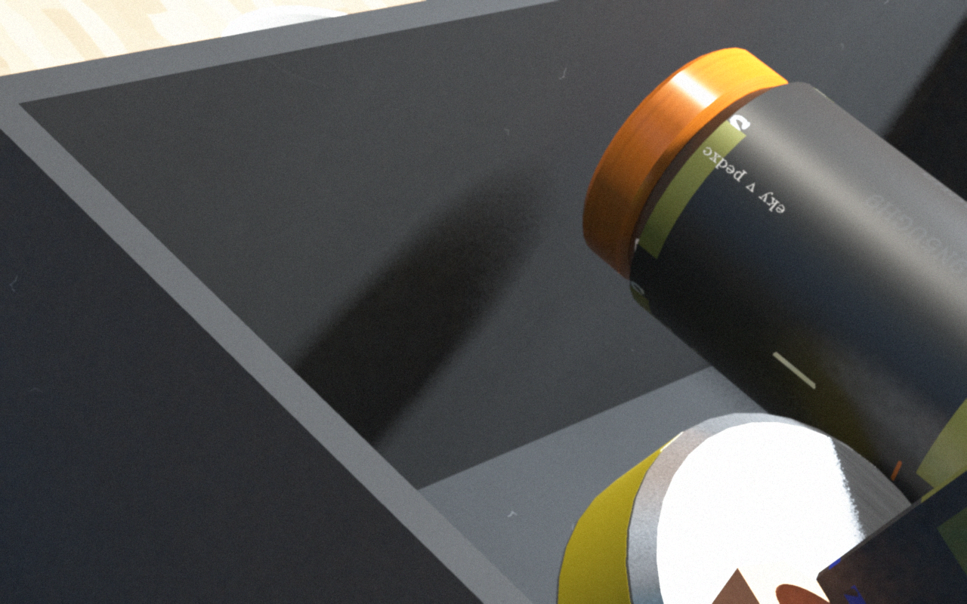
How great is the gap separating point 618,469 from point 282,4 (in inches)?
9.51

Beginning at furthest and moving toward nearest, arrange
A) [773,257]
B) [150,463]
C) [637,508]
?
[773,257] > [637,508] > [150,463]

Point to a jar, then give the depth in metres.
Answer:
[795, 259], 0.490 metres

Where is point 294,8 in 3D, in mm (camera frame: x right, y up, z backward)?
(-48, 75, -580)

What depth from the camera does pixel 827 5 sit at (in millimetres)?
605

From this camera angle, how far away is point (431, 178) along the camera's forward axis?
50.9 cm

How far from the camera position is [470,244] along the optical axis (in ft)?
1.79

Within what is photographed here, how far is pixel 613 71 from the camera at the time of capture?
539mm

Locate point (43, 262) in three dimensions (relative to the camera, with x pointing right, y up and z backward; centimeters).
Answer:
(-7.3, 0.7, -37.8)

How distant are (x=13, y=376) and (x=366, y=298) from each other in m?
0.14

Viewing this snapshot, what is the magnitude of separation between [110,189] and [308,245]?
0.07 meters

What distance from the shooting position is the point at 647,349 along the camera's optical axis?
2.215 feet

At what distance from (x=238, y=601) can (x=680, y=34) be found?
23.5 cm

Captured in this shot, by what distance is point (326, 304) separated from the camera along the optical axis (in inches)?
20.15

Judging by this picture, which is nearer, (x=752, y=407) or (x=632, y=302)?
(x=632, y=302)

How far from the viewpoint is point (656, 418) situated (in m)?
0.69

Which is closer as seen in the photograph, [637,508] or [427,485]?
[637,508]

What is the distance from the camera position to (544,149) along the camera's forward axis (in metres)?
0.54
